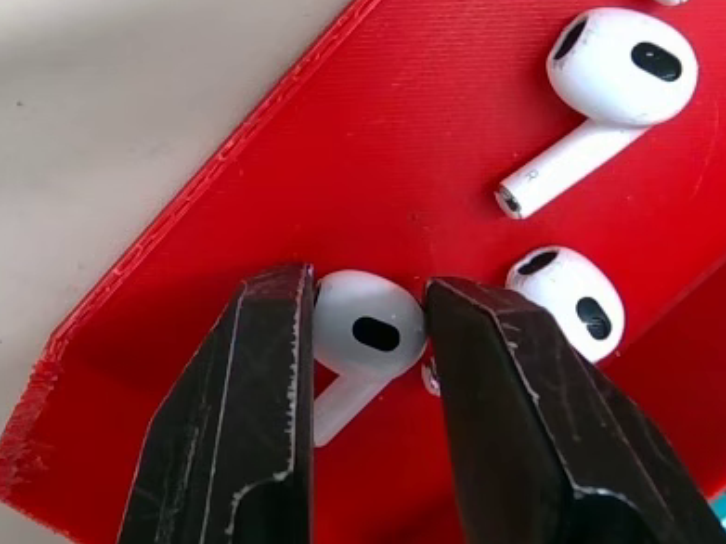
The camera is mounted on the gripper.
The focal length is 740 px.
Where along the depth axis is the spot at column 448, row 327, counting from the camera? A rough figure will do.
9 cm

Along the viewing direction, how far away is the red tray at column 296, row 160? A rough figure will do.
10 cm

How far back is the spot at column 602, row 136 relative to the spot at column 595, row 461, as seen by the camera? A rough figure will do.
3 cm

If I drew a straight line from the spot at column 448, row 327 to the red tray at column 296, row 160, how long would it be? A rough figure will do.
3 cm

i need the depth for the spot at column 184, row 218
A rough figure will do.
10 cm

